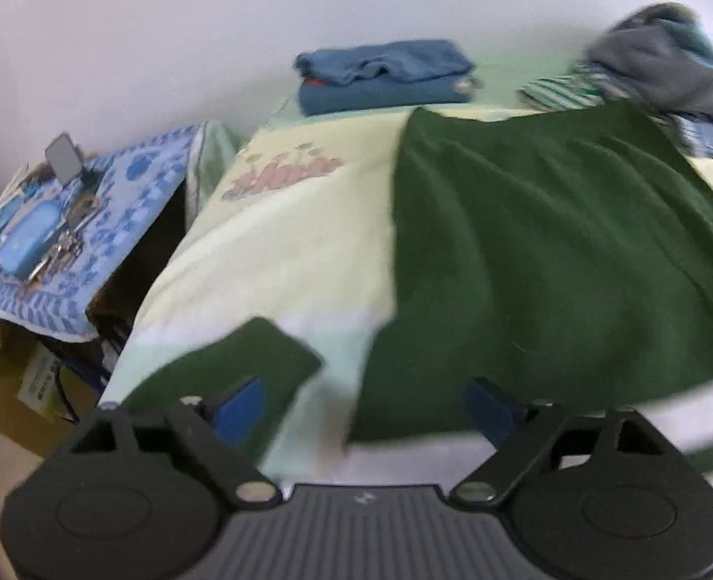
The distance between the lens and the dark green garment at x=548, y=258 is 9.2 in.
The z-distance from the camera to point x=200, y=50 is 22.6 in.
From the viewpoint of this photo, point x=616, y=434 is 2.9 in away.
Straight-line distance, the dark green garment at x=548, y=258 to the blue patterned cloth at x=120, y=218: 20.3 in.
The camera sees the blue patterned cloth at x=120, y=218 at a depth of 17.5 in.
